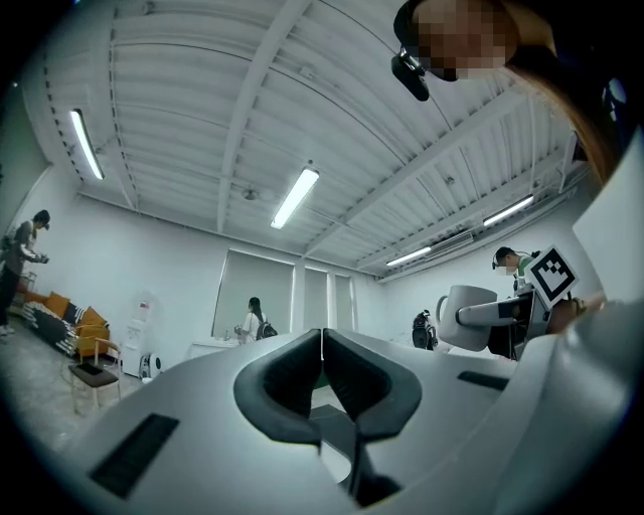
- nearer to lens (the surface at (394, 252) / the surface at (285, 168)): surface at (285, 168)
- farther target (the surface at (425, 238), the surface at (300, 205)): surface at (425, 238)
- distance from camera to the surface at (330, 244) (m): 4.14
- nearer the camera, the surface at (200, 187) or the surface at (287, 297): surface at (200, 187)
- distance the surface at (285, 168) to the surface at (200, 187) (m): 1.61
